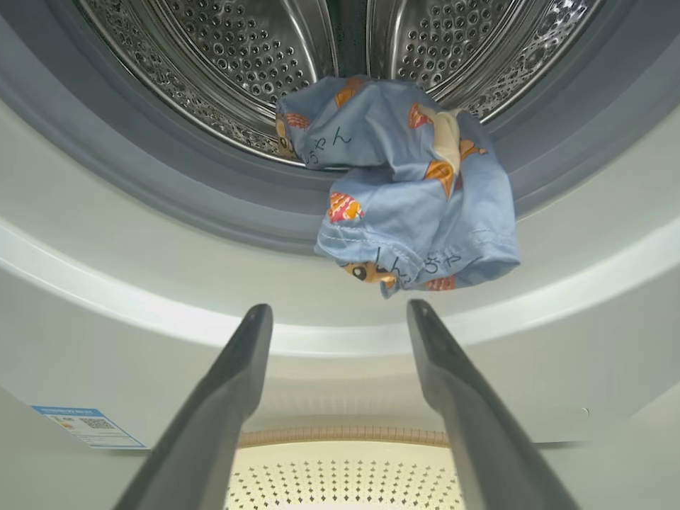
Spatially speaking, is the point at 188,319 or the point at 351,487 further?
the point at 351,487

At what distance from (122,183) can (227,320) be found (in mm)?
109

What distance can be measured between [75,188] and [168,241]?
0.054 metres

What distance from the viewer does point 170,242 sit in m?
0.210

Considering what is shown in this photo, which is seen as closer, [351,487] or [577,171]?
[577,171]

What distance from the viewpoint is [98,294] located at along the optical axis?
20.9 centimetres

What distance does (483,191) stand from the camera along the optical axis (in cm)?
18.2

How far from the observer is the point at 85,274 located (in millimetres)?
211

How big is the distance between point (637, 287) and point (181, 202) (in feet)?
0.909

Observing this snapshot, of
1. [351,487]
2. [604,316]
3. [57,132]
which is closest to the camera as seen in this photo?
[57,132]

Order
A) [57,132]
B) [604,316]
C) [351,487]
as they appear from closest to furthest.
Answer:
[57,132] → [604,316] → [351,487]

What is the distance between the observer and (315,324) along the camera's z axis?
0.818 feet

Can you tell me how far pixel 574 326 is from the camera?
231 mm

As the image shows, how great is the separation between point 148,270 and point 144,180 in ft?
0.203

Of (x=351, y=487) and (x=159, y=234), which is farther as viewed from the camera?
(x=351, y=487)

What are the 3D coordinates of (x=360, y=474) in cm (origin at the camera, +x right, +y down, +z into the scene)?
(1.9, 20.8, 32.1)

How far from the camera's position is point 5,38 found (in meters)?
0.136

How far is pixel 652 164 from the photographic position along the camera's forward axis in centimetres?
17.3

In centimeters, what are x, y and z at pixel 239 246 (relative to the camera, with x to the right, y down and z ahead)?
(-6.2, -0.6, 21.5)

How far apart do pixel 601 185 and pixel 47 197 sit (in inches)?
11.66

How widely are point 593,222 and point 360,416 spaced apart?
214 mm

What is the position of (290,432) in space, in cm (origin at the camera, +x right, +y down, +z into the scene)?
(-4.5, 16.1, 30.8)

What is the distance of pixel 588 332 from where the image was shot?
0.234 m
